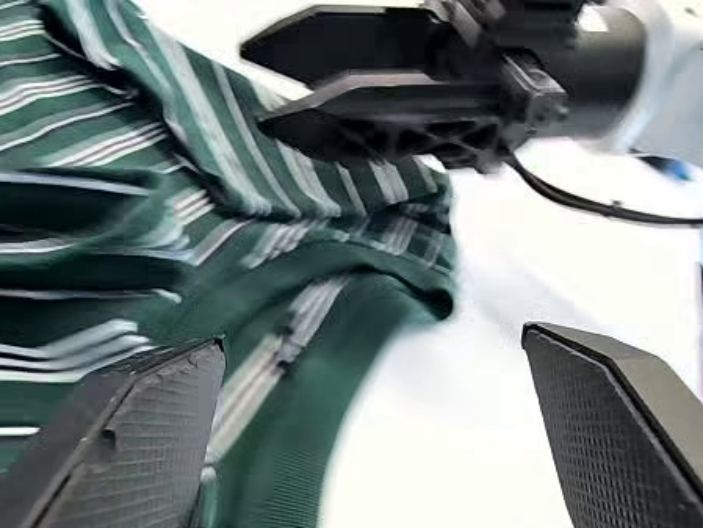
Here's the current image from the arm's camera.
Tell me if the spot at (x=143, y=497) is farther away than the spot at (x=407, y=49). no
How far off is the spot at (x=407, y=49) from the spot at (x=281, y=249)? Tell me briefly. 99 mm or so.
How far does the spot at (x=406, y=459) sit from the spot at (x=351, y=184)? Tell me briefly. ~132 mm
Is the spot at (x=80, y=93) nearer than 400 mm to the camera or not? yes
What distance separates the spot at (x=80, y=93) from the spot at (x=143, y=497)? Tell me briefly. Roughly 212 mm.
